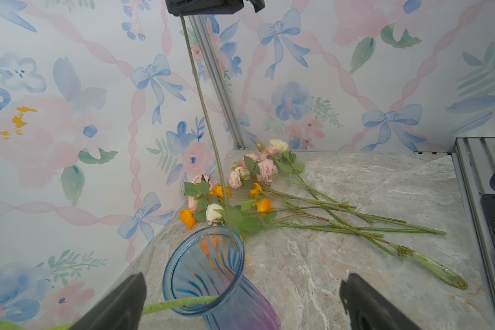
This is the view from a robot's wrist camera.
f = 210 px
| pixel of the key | Can't see any key |
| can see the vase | Yes |
